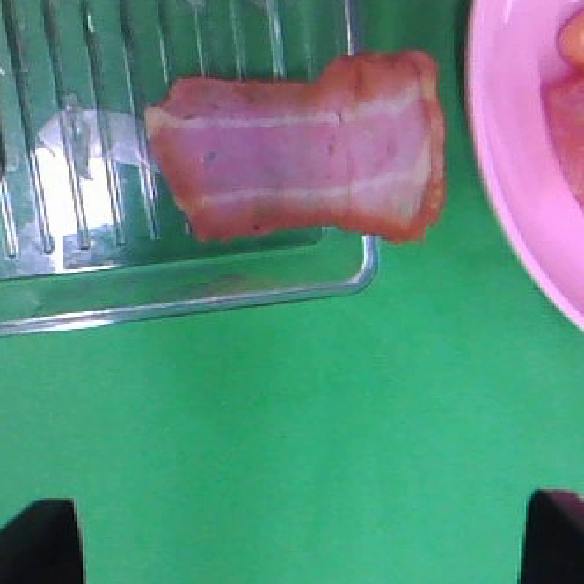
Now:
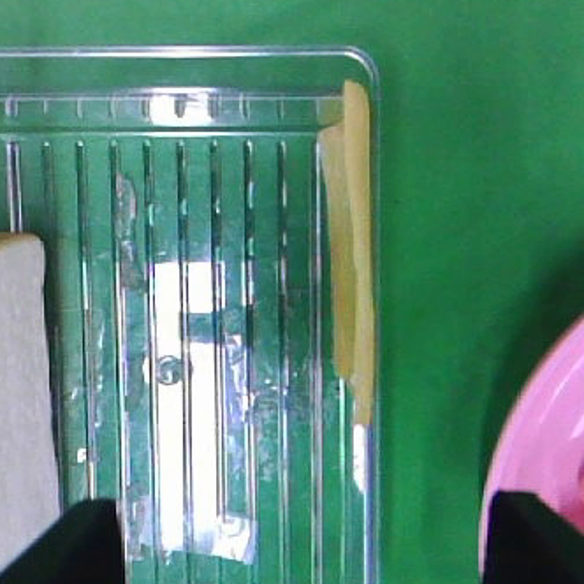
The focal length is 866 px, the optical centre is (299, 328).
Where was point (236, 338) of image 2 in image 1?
out of view
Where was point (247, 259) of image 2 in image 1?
out of view
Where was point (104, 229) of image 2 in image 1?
out of view
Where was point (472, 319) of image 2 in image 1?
out of view
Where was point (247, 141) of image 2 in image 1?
out of view
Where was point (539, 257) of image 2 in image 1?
out of view
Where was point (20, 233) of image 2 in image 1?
out of view
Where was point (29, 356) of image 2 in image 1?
out of view
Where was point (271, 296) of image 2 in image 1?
out of view
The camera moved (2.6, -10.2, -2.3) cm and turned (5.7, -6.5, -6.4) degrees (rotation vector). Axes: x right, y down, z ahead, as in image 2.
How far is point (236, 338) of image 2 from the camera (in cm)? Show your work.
In image 1: out of view, so can't triangulate
Depth ≈ 28.9 cm
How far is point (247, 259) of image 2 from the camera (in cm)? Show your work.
In image 1: out of view, so can't triangulate
Depth ≈ 28.6 cm
